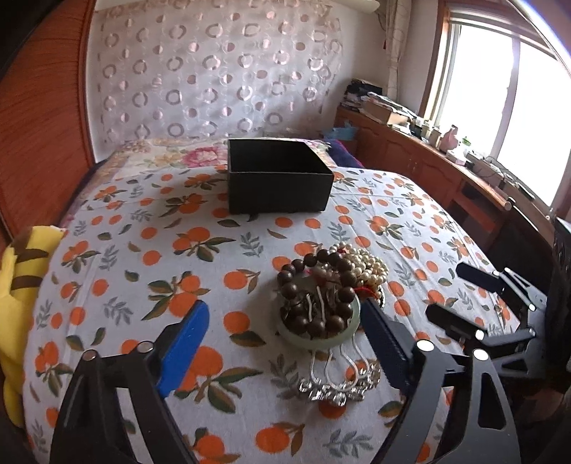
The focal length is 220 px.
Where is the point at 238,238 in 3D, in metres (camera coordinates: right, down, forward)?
(-0.050, -0.005, 0.234)

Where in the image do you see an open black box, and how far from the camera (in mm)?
(278, 178), 240 mm

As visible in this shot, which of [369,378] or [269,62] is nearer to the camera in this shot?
[369,378]

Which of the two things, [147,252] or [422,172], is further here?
[422,172]

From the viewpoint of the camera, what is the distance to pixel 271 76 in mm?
1564

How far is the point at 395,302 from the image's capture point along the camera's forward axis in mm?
199

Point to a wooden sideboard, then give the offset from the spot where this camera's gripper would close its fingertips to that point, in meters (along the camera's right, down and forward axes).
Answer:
[446,168], offset (0.999, -0.498, 0.903)

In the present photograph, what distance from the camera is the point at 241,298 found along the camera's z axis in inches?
7.17

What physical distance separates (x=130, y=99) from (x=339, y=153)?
1831mm

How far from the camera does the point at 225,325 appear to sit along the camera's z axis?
0.529 feet

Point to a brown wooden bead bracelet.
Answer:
[314, 286]

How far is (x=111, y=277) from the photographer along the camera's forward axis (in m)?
0.167

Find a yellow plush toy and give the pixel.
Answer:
[18, 286]

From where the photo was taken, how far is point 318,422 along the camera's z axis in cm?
11.3

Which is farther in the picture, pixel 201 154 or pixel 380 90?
pixel 380 90

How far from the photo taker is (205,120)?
5.505 ft

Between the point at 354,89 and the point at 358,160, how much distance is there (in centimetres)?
77.1

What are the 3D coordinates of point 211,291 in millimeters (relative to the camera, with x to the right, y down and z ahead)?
(-65, 42, 182)

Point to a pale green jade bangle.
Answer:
(318, 336)

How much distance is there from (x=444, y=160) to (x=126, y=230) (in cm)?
152.7

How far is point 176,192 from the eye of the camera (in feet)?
0.935

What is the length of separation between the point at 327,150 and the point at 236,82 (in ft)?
3.607
